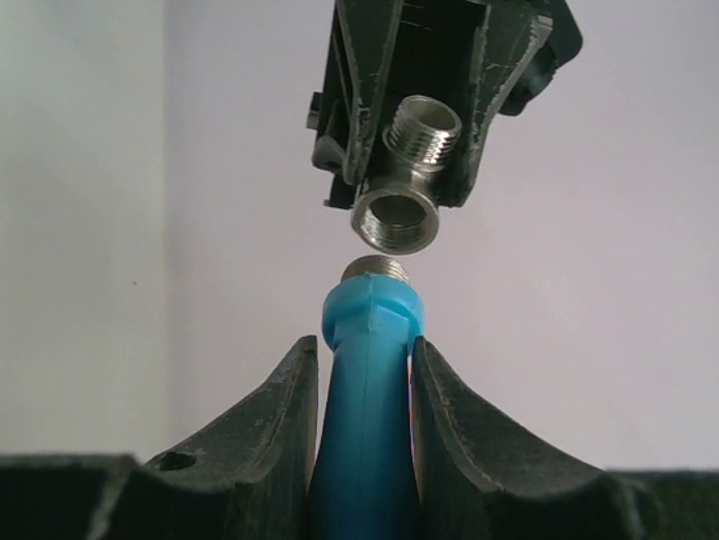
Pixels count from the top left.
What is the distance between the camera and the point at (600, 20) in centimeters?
Around 85.8 cm
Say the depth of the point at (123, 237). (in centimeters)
Around 66.1 cm
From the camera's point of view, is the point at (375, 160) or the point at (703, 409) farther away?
The point at (703, 409)
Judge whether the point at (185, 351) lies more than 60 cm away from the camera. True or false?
True
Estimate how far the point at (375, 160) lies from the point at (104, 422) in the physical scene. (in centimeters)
Around 52.4 cm
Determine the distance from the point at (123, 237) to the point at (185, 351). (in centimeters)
Around 21.1 cm
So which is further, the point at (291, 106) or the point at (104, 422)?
The point at (291, 106)
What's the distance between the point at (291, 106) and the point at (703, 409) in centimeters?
Around 73.5 cm
